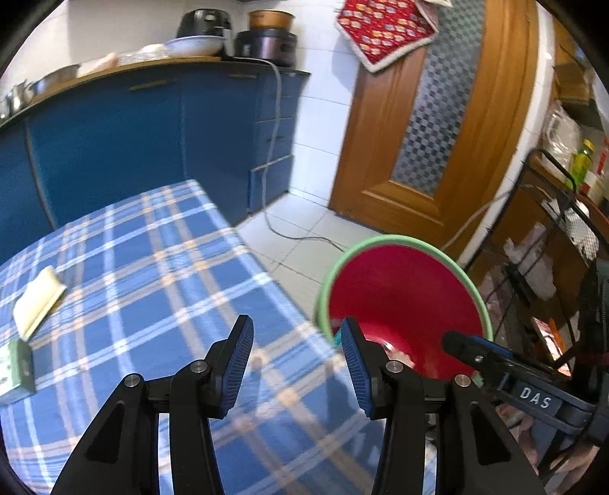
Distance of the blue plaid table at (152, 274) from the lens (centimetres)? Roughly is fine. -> About 21 centimetres.
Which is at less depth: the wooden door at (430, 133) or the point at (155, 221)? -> Looks like the point at (155, 221).
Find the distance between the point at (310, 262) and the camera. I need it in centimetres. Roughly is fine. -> That's 107 centimetres.
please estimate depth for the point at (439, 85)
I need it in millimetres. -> Around 698 millimetres.
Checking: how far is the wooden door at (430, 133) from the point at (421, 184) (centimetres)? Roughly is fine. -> Somewhere around 28 centimetres.
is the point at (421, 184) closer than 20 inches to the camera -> no
